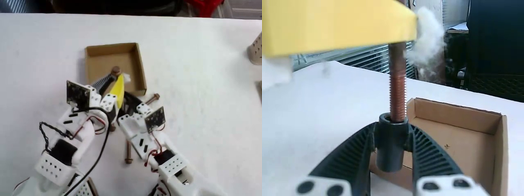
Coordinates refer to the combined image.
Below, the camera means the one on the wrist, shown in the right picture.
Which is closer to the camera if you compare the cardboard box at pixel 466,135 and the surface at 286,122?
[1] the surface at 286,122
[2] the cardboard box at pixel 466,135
[2]

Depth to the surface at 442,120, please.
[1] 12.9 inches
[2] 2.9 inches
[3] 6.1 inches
[1]

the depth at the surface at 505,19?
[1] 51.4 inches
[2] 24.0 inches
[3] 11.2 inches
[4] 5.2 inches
[2]

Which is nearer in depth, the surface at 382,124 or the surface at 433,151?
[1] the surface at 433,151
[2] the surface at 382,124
[1]

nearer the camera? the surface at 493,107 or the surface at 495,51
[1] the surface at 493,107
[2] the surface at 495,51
[1]

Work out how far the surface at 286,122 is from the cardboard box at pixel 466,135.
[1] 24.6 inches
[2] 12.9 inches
[2]

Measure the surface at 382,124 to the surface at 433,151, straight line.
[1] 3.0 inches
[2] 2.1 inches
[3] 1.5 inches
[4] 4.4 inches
[3]

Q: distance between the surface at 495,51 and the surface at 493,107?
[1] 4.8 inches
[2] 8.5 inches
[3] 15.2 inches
[3]

